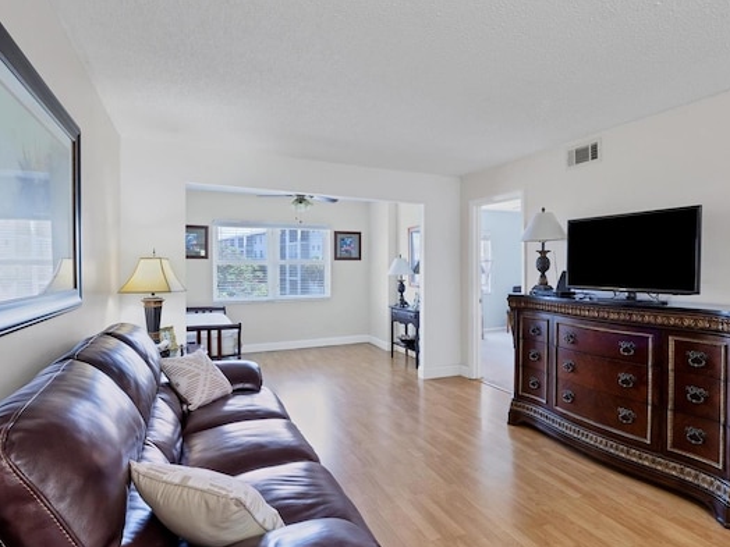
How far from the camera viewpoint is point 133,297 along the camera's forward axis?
3749mm

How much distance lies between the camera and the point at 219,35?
2072 mm

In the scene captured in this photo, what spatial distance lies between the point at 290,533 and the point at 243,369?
1982 millimetres

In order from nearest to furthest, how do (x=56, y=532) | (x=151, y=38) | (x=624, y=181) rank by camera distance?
(x=56, y=532) < (x=151, y=38) < (x=624, y=181)

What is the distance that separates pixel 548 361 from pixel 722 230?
55.5 inches

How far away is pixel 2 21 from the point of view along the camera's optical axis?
1418 millimetres

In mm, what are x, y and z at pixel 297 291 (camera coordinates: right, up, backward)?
(-1077, -289, -7004)

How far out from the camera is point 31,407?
101 centimetres

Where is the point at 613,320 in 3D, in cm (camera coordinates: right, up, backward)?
(160, -30, -274)

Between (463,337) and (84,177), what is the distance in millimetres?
4114

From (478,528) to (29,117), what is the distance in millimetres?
2572

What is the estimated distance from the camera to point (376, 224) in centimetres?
707

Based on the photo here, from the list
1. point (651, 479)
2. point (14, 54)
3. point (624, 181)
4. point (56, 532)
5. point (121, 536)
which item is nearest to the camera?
point (56, 532)

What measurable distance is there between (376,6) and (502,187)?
3.07 m

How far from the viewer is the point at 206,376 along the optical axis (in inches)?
104

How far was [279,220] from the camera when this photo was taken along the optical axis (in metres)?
6.79

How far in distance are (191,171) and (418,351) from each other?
3205mm

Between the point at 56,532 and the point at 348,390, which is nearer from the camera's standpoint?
the point at 56,532

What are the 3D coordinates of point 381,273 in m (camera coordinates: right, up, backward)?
(0.26, 0.00, -6.94)

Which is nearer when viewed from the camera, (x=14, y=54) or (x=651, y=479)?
(x=14, y=54)

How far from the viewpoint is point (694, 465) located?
91.7 inches

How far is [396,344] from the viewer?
6.32 metres

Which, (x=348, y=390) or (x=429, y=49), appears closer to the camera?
(x=429, y=49)
